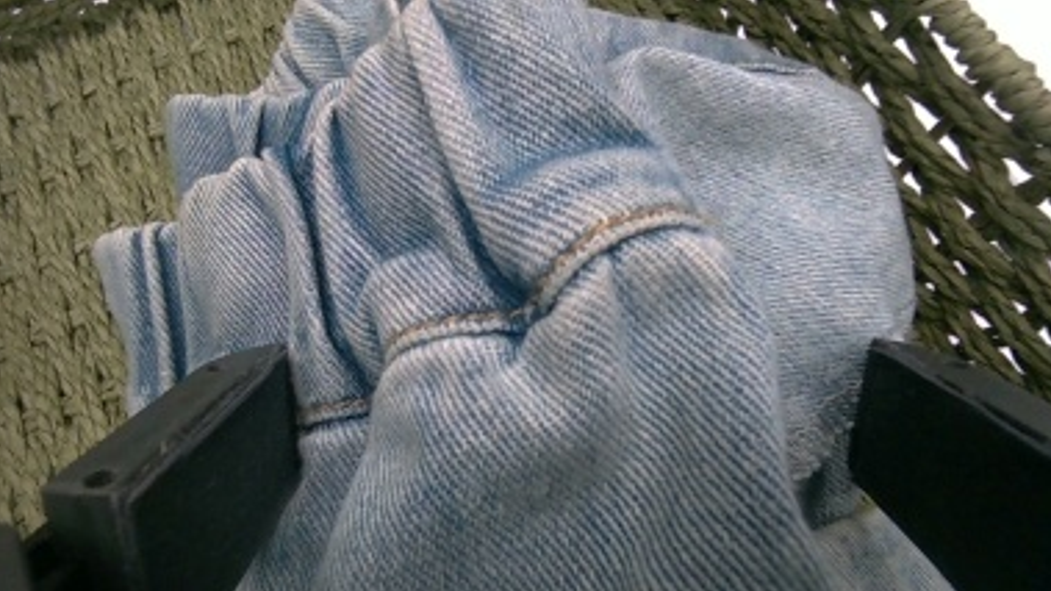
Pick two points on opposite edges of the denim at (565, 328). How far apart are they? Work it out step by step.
Physical size ≈ 12.7 cm
Opposite edges: (120, 328), (905, 328)
Apparent size = 905 - 120 = 785 px
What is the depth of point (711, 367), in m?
0.066
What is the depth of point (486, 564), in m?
0.069
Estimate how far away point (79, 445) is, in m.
0.165
